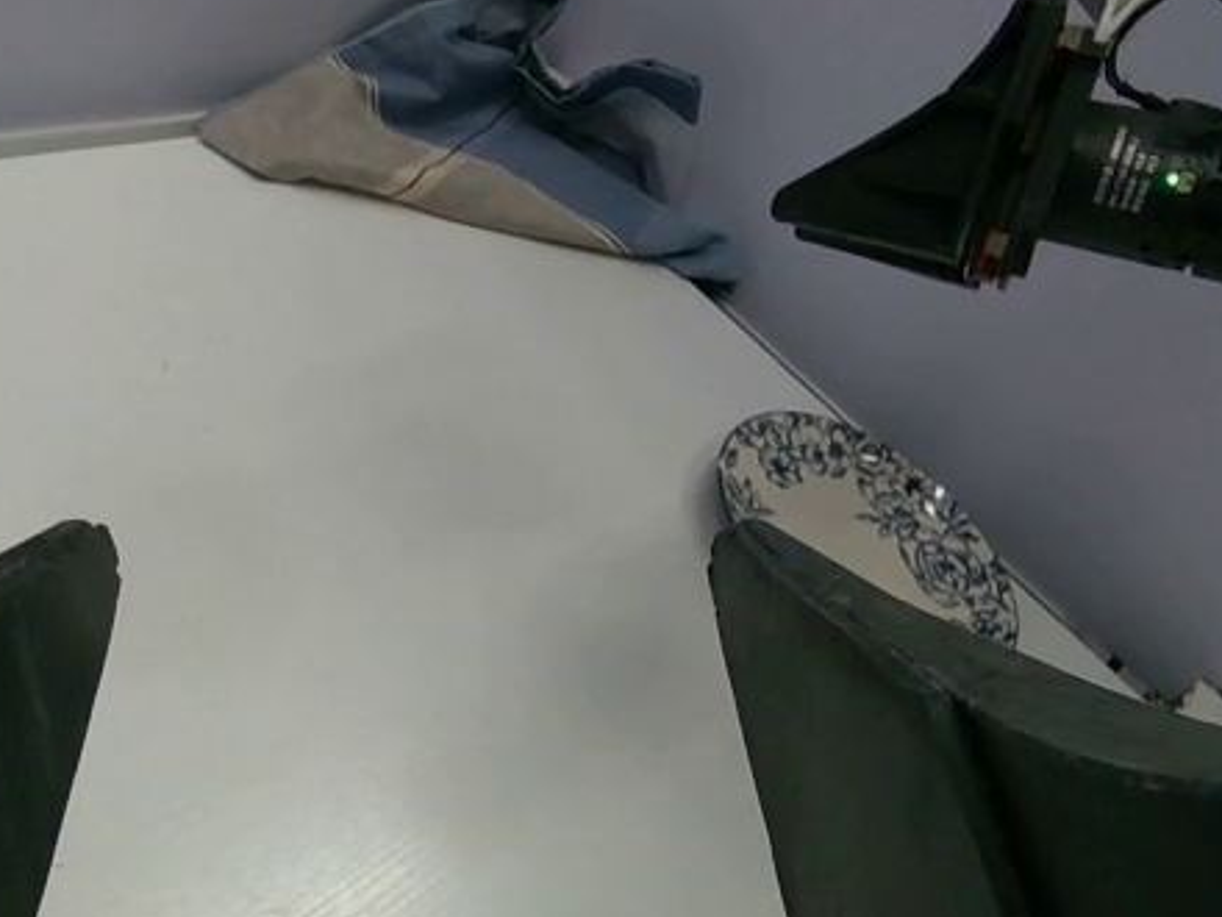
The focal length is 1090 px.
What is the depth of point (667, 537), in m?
0.649
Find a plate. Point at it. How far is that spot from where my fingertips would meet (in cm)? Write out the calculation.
Where the fingertips would meet: pixel (412, 534), depth ≈ 14.9 cm
Plate: pixel (801, 471), depth ≈ 73.7 cm
Ahead = object depth - fingertip depth = 73.7 - 14.9 = 58.8 cm
Right of the fingertips ≈ 24.1 cm
Down from the fingertips ≈ 2.1 cm
Straight-line distance = √(ahead² + right² + down²) = √(58.8² + 24.1² + 2.1²) = 63.6 cm
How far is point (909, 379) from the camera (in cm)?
83.5
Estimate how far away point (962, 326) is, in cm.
79.8
